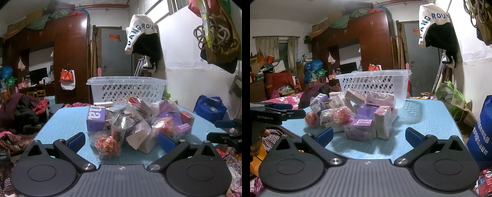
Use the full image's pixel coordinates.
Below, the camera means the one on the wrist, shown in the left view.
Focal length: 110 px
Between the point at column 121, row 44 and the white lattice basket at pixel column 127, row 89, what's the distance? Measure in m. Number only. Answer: 2.569
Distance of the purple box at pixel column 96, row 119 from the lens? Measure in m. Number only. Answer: 0.223
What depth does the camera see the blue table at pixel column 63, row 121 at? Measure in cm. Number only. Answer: 34.4
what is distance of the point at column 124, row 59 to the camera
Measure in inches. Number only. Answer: 102.1
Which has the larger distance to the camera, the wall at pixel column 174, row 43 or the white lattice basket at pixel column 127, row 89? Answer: wall
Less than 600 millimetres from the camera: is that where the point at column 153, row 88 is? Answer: yes
